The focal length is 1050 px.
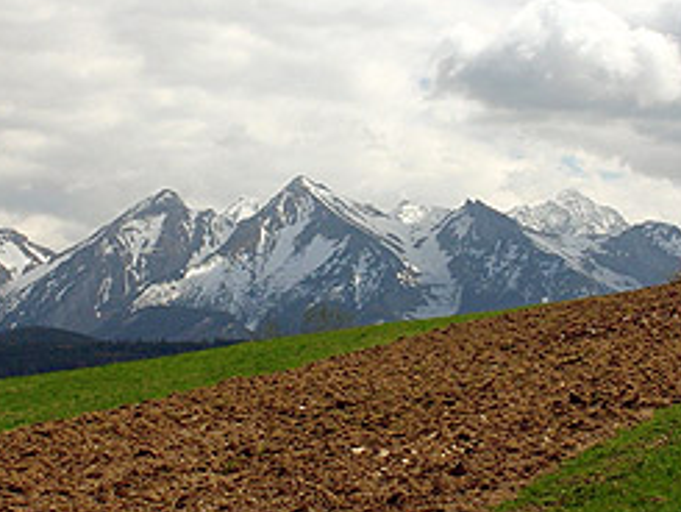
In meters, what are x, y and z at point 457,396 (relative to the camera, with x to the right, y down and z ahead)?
(3.95, 4.78, 36.09)

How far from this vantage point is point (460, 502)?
25069mm

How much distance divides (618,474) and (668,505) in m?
3.19

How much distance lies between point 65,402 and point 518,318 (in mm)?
22187

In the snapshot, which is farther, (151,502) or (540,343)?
(540,343)

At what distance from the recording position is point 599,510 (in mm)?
22375

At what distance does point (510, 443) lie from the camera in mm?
29099

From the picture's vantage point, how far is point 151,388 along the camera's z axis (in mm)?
48179

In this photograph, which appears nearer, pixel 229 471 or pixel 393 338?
pixel 229 471

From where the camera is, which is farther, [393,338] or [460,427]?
[393,338]

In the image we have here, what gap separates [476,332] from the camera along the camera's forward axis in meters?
50.7

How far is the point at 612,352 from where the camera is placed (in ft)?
129

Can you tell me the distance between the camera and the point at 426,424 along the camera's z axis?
32.8 metres

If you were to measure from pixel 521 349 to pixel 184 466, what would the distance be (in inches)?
662

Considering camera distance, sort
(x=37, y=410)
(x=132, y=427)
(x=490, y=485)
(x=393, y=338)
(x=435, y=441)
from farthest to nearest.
(x=393, y=338), (x=37, y=410), (x=132, y=427), (x=435, y=441), (x=490, y=485)

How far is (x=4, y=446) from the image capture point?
37.6m

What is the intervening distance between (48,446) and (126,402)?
28.6ft

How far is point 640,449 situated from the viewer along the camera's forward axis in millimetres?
26574

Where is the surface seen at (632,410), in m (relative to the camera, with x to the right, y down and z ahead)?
(8.41, 4.46, 30.79)

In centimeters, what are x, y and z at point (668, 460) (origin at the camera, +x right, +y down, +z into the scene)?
(764, 477, 2495)

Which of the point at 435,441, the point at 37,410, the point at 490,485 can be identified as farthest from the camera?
the point at 37,410

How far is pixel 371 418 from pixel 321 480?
19.4ft

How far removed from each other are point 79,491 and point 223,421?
785 centimetres
